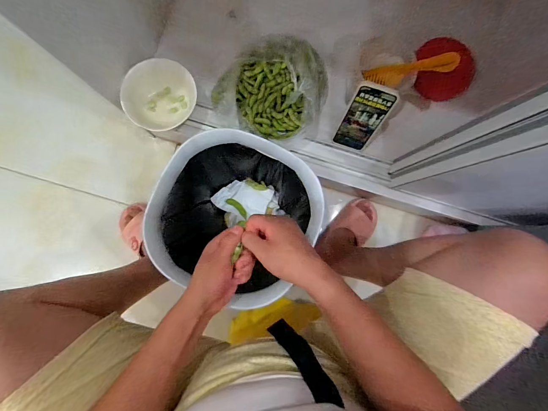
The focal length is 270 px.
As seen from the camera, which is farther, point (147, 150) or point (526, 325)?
point (147, 150)

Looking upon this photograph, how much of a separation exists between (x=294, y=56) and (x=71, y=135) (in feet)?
2.413

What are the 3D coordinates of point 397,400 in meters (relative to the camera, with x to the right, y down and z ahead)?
(0.137, 0.217, 0.300)

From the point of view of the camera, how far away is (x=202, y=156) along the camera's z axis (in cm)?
48.9

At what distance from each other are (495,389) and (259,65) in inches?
29.21

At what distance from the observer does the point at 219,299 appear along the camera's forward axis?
14.16 inches

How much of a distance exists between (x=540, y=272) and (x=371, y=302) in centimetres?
21.1

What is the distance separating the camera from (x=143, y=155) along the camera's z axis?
744 mm

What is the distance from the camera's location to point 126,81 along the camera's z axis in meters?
0.540

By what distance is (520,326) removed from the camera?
0.994 feet

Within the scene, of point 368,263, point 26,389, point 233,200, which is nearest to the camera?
point 26,389

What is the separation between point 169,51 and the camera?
64.0 cm

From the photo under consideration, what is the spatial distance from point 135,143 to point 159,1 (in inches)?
13.12

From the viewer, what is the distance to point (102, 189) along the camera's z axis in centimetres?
75.9

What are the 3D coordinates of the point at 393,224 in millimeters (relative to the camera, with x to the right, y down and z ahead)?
(339, 55, 769)

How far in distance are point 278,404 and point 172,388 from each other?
0.132 m

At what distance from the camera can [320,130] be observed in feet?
2.097

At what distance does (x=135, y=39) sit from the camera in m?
0.569

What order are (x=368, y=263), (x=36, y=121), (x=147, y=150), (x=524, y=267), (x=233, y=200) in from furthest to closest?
1. (x=36, y=121)
2. (x=147, y=150)
3. (x=233, y=200)
4. (x=368, y=263)
5. (x=524, y=267)

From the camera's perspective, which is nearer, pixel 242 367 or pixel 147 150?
pixel 242 367

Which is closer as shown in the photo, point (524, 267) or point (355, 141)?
point (524, 267)

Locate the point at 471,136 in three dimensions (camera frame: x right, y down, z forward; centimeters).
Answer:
(29.1, -10.2, 39.8)

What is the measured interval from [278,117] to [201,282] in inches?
15.82
